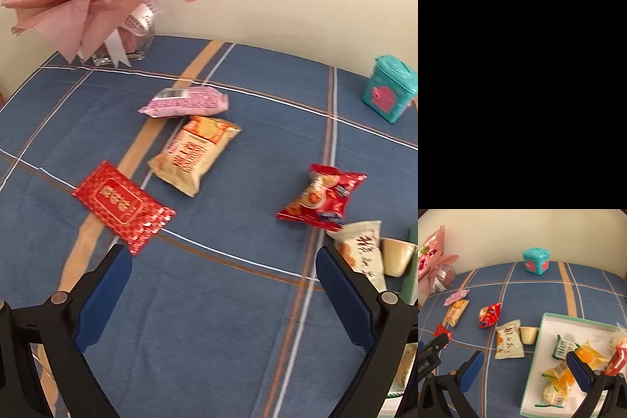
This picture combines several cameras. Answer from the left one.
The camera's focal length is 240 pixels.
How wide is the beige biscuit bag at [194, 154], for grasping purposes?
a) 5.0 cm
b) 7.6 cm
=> a
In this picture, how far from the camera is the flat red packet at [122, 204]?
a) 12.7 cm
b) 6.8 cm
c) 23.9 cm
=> c
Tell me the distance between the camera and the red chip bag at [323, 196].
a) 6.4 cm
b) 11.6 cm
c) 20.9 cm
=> c
